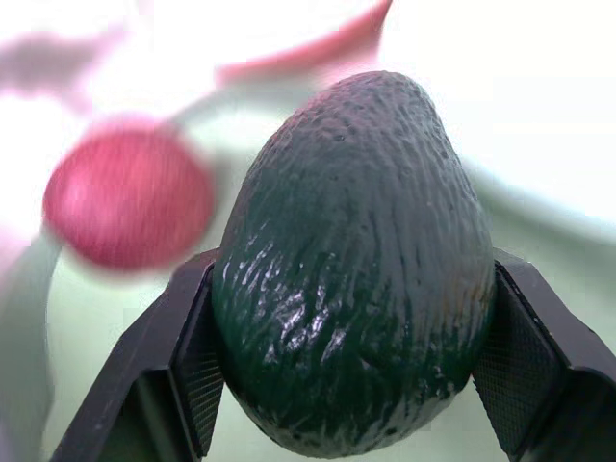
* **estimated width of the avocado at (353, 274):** 0.054 metres.
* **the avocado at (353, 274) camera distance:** 0.059 metres.
